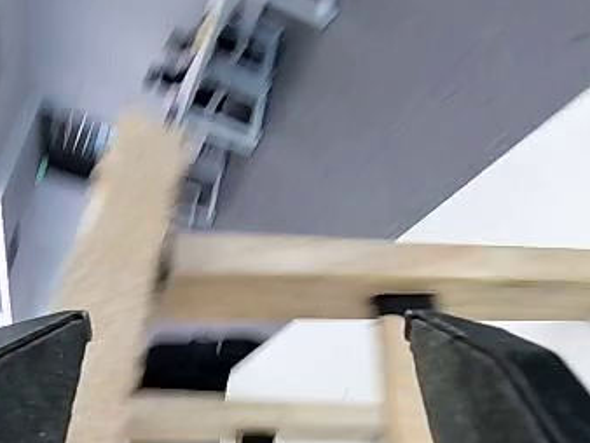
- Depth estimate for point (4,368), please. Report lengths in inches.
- ~2.6in
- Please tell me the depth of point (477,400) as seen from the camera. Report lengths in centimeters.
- ~7.4cm
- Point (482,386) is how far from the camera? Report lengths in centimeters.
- ~7.2cm
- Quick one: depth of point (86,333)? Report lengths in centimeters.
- ~9.7cm
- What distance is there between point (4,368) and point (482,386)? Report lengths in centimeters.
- ~6.4cm
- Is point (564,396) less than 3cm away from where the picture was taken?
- No
